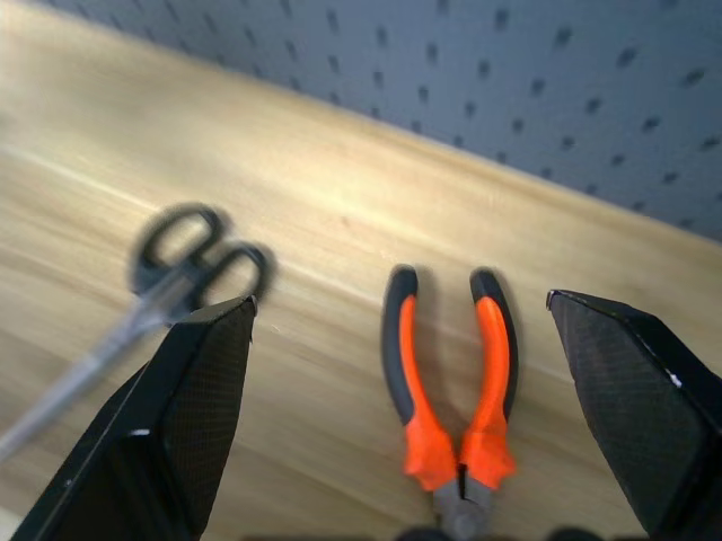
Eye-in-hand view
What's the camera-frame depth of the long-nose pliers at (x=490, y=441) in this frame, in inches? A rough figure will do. 7 in
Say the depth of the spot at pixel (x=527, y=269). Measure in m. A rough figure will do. 0.23 m
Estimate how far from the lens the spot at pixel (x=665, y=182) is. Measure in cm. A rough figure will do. 22 cm
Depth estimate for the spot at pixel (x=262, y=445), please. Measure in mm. 189 mm
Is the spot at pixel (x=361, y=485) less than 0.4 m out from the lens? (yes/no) Yes
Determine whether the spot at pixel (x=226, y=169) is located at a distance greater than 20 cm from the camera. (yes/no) Yes
